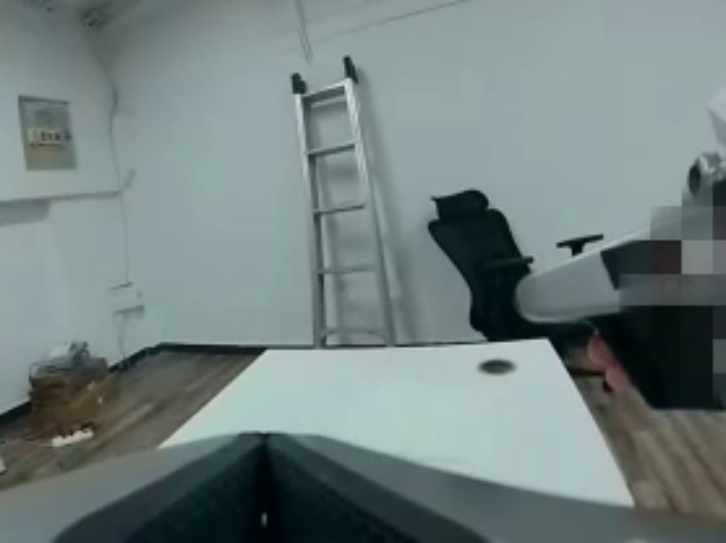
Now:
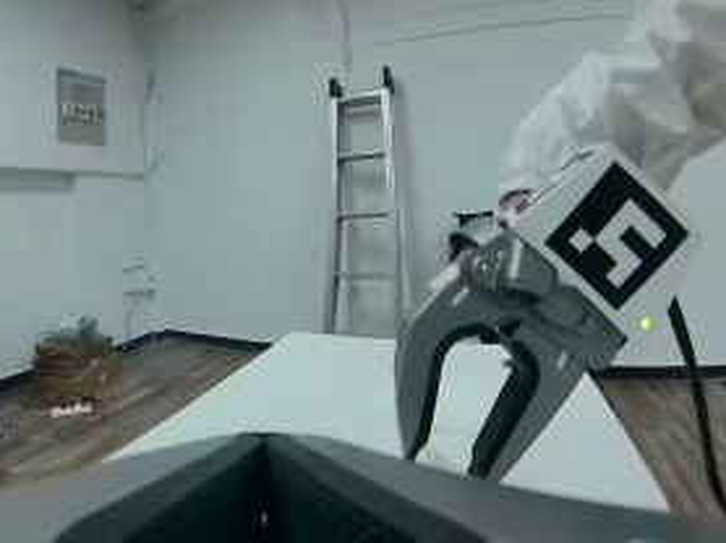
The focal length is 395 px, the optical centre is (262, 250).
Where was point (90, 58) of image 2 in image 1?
[50, 81]
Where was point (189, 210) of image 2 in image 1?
[167, 222]
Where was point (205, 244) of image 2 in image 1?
[187, 254]
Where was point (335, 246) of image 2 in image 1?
[316, 243]
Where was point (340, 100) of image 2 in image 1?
[305, 95]
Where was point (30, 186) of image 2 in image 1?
[4, 218]
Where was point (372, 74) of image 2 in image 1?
[333, 65]
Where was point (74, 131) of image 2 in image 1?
[42, 157]
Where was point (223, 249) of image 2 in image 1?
[205, 257]
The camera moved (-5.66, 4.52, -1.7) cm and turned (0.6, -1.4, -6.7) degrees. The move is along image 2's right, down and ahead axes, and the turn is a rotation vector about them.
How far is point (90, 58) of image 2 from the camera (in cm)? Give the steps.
Match in image 1: (50, 81)
Lens distortion: too large to triangulate
Depth by eye ~ 248.4 cm
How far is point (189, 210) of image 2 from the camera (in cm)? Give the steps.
Match in image 1: (167, 222)
Lens distortion: small
Without the rotation = (167, 222) rotated by (-0.6, 1.4, 6.7) degrees = (181, 216)
Parallax in x = 181 - 189 = -8 px, too small to triangulate
Depth by eye ~ 283.9 cm
